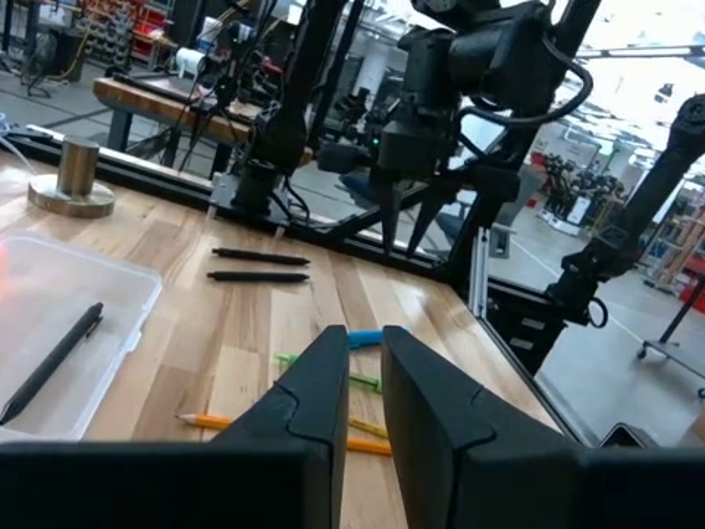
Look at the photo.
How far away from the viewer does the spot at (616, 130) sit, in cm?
It's about 477.7cm away.
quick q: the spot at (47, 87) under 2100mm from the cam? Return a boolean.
False
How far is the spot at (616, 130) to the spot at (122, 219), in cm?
They're about 522.7cm apart.
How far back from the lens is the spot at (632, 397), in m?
3.071m.
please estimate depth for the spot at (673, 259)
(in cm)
465.7cm.
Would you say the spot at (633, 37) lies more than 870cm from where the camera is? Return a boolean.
False
